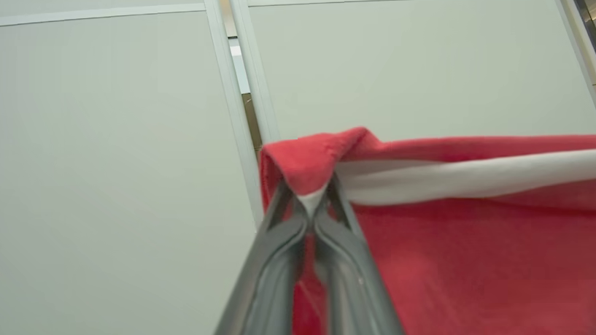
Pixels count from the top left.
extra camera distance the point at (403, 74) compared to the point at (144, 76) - 16.5cm.
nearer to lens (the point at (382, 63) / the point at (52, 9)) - The point at (52, 9).
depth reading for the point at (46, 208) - 58.8cm.
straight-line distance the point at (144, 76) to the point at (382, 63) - 51.5cm.
